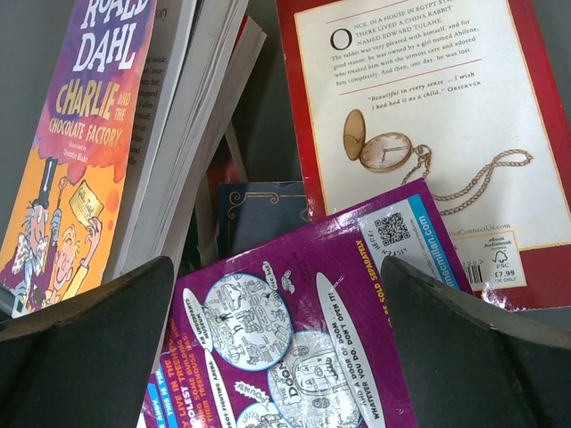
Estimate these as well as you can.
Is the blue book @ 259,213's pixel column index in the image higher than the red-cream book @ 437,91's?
no
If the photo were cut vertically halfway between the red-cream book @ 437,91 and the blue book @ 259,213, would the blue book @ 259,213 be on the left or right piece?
left
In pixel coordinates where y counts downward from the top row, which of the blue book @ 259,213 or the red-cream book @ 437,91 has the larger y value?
the blue book
